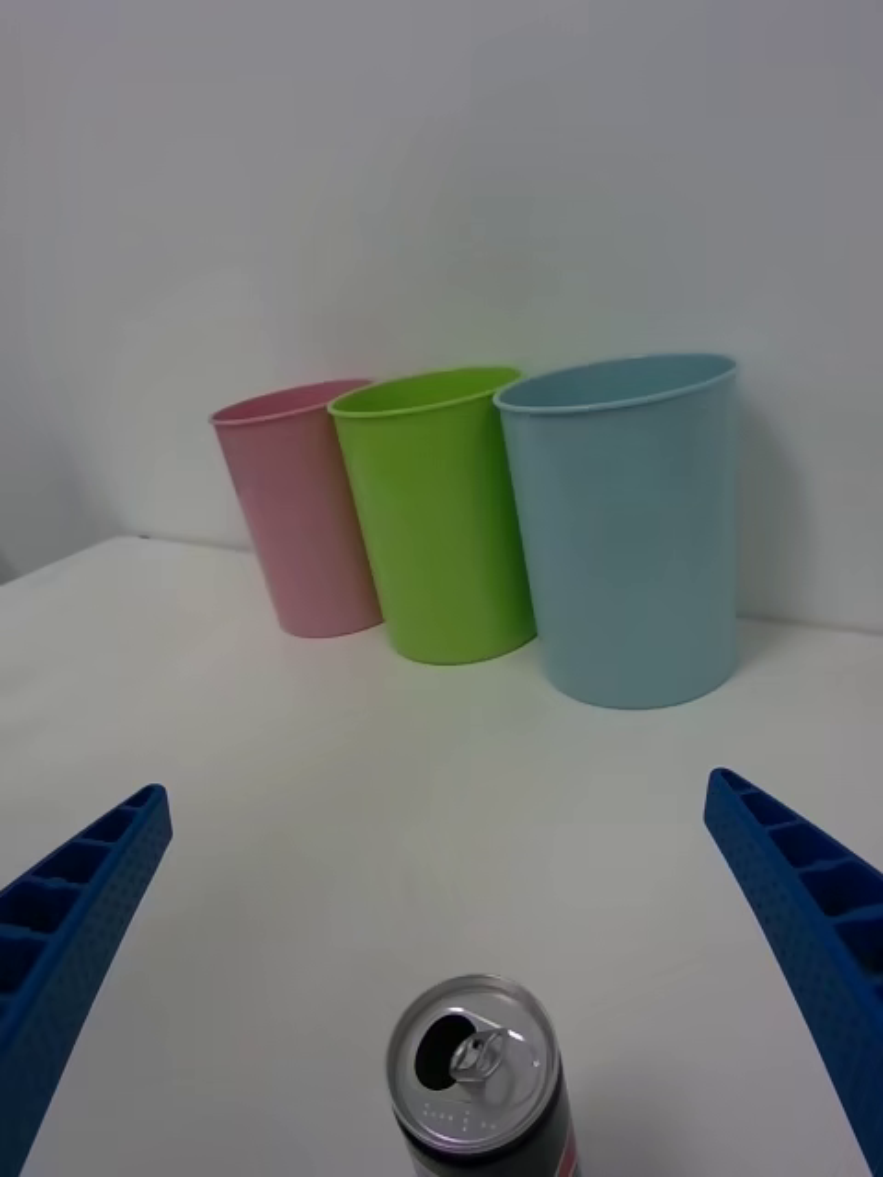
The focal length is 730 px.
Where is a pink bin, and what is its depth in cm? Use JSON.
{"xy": [304, 515], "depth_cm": 66.0}
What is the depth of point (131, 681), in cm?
70.7
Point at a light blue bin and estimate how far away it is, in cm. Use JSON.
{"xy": [626, 536], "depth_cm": 46.3}
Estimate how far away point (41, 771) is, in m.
0.586
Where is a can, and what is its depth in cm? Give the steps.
Position in the image: (481, 1097)
Endpoints: (391, 1099), (562, 1068)
Size in pixels = √((562 − 391)² + (1099 − 1068)²) = 174 px
Physical size ≈ 5.0 cm
Distance = focal length × physical size / size in pixels = 730 × 5.0 / 174 = 21.0 cm
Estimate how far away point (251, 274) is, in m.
0.772
